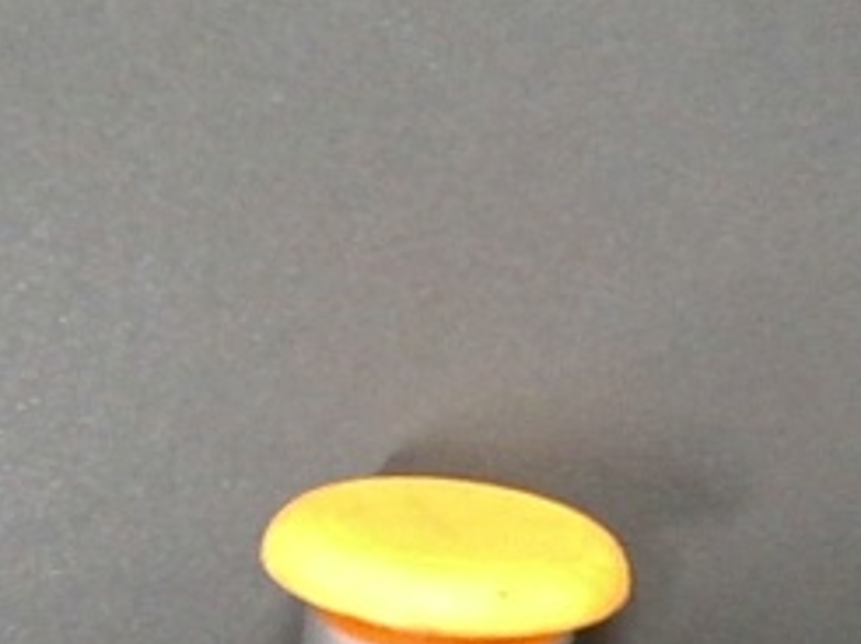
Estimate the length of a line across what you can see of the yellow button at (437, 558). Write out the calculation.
True size ≈ 3.8 cm
Opposite edges: (263, 547), (626, 571)
Size in the image = √((626 - 263)² + (571 - 547)²) = 364 px
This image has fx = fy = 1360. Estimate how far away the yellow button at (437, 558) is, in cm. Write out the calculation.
Depth = focal length · true size / size in the image = 1360 · 3.8 / 364 = 14.2 cm
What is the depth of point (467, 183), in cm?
15.8
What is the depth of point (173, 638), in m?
0.168
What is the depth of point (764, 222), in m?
0.158
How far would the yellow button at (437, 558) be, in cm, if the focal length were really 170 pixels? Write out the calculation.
Depth = focal length · true size / size in the image = 170 · 3.8 / 364 = 1.8 cm
